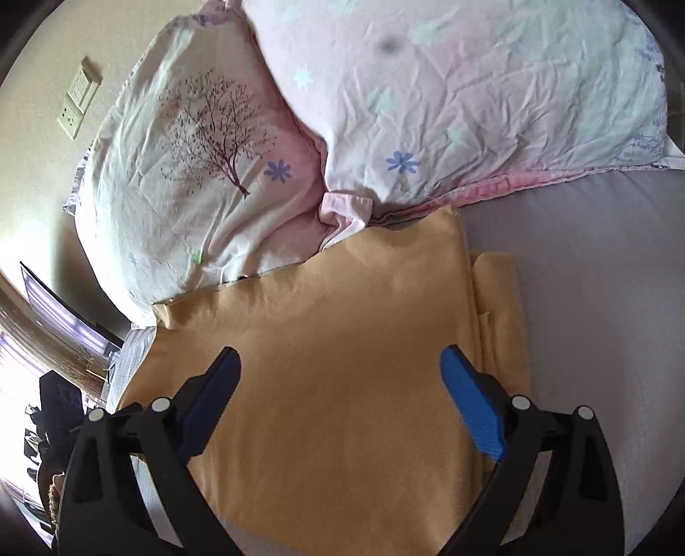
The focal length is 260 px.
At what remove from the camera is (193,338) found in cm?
29.6

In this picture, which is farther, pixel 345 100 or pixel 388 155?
pixel 388 155

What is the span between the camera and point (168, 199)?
9.07 inches

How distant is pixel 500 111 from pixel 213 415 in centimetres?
23.6

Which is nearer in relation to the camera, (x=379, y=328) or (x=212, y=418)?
(x=212, y=418)

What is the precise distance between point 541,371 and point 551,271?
0.246 feet

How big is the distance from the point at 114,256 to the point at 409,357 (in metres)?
0.398

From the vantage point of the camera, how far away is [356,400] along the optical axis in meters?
0.161

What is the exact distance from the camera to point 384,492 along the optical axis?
0.113m

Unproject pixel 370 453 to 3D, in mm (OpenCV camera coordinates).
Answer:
(18, 106, 134)

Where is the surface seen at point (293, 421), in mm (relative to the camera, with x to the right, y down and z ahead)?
(-36, 106, 173)

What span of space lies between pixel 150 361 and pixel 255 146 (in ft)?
1.017

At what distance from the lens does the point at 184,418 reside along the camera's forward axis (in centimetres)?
6.3

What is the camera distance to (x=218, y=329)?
282 millimetres

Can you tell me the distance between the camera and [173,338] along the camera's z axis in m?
0.310

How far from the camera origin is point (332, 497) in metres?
0.124

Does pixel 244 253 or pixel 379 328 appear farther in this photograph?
pixel 244 253

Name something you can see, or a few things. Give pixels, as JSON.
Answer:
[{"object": "socket plate", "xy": [79, 99]}]
